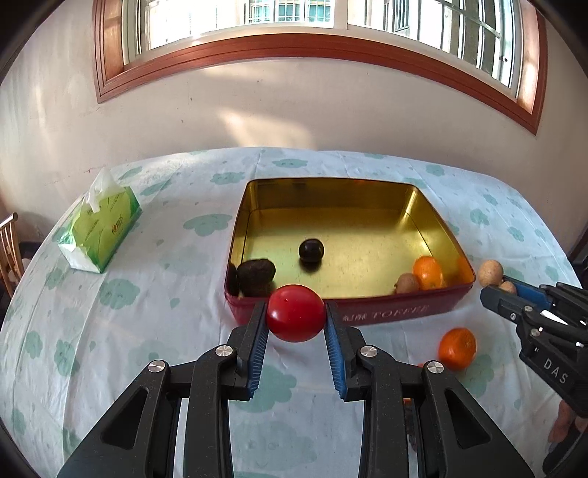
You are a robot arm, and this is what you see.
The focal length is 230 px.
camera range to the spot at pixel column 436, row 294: 16.6 centimetres.
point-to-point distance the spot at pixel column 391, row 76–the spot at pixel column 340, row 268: 52.6 centimetres.
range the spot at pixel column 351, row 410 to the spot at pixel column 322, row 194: 25.4 centimetres.
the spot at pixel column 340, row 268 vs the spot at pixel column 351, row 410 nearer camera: The spot at pixel column 351, row 410.
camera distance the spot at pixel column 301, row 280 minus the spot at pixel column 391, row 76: -18.1 centimetres.
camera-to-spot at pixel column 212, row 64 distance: 40.1 centimetres.
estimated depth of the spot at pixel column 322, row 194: 29.7 centimetres.
